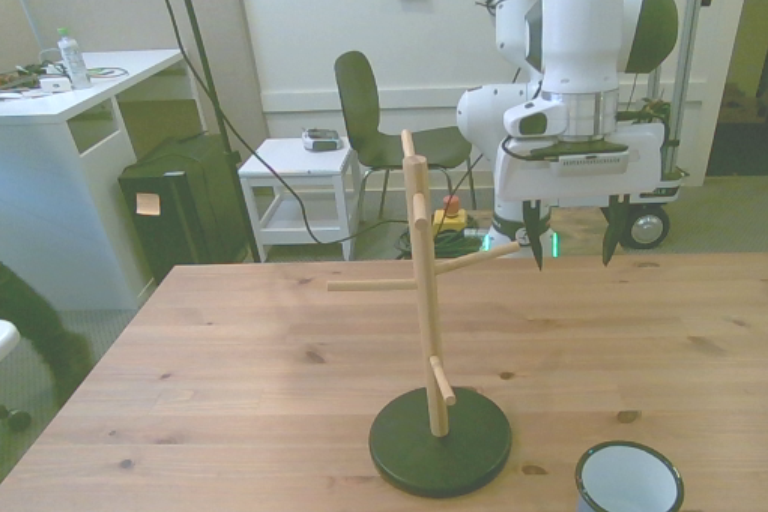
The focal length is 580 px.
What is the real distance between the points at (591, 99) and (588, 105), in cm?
0.7
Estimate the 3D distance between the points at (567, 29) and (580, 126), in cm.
10.1
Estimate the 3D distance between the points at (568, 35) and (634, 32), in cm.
12.0
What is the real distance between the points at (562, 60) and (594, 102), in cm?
5.6
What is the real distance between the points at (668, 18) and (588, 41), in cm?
14.0
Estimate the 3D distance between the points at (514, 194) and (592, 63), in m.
0.168
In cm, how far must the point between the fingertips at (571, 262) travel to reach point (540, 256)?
4.8
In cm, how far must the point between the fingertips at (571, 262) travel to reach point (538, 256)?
5.0
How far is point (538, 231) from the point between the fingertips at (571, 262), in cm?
6.9
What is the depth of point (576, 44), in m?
0.611
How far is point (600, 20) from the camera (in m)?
0.599
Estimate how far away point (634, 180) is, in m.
0.704
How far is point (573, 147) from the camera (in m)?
0.674
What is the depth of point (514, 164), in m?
0.693
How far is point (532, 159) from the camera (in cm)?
69.4
